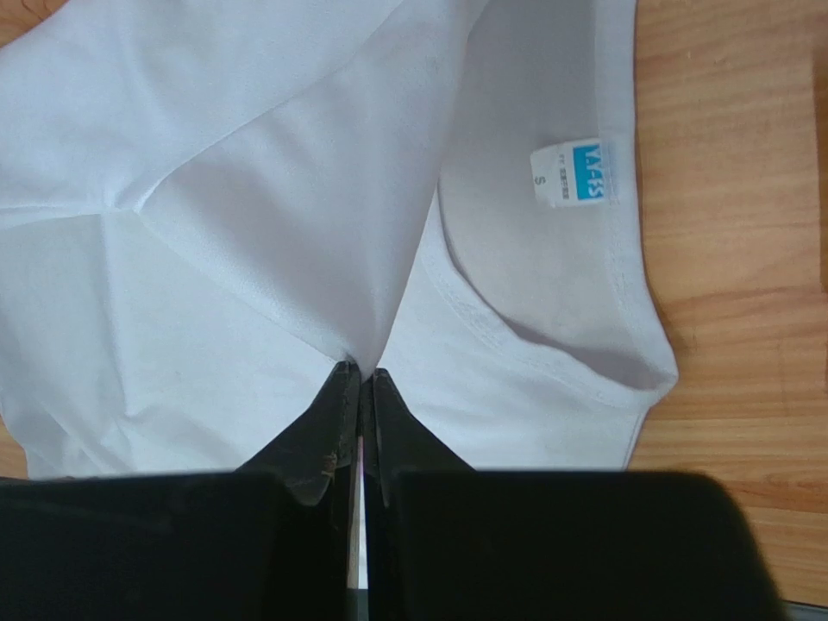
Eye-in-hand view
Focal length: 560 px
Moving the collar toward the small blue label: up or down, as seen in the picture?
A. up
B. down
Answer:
A
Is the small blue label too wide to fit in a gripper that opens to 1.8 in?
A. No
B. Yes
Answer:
A
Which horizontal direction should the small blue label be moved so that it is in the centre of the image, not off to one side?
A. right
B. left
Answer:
B
